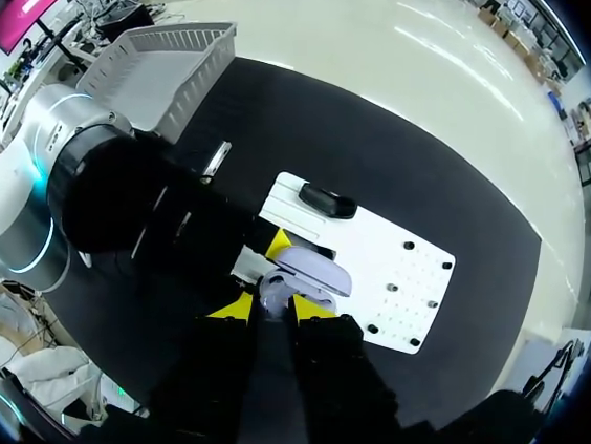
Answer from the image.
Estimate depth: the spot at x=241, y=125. 294mm
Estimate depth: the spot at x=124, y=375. 230mm
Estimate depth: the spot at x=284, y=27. 340mm
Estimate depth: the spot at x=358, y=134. 297mm
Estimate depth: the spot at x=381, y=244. 273mm
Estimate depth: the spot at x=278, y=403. 239mm
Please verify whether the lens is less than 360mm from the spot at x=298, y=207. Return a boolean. True
